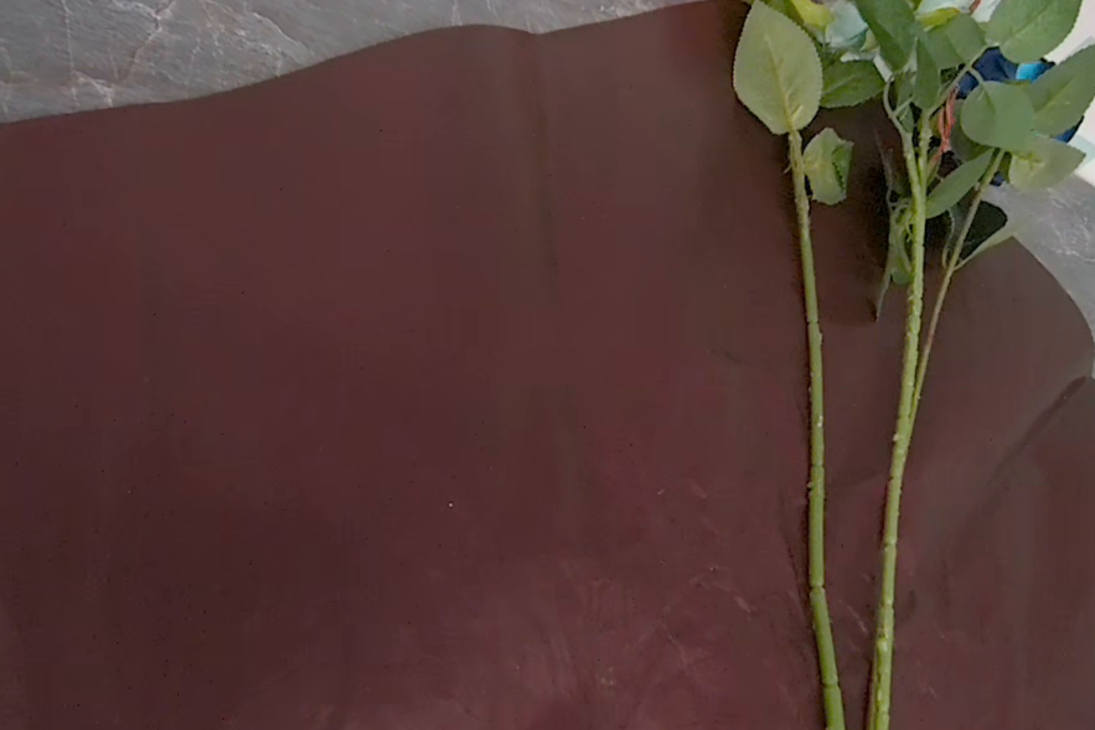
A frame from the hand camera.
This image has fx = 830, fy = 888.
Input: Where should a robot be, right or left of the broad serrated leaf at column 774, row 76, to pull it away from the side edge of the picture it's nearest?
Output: left
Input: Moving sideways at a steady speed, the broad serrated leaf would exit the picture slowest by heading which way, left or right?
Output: left
